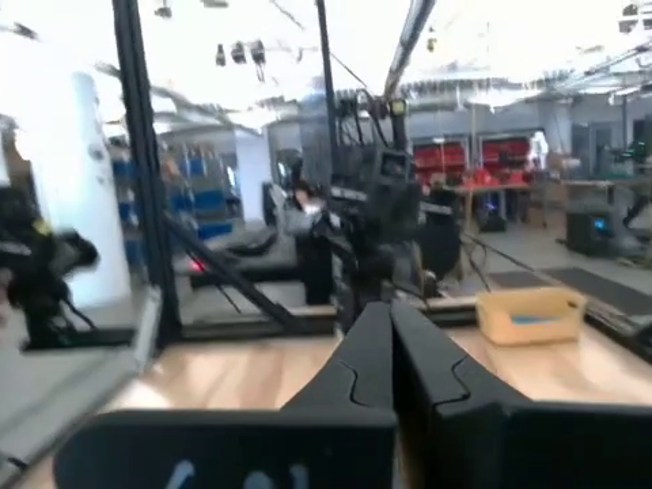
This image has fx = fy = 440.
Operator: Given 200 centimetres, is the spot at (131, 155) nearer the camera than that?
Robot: Yep
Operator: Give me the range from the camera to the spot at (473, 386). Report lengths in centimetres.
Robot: 6.3 centimetres
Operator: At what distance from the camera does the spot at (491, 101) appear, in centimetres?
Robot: 437.8 centimetres
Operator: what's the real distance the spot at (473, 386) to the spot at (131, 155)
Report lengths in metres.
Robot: 0.805 metres
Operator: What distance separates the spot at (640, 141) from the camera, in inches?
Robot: 167.7 inches
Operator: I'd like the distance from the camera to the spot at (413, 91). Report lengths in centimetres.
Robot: 440.1 centimetres
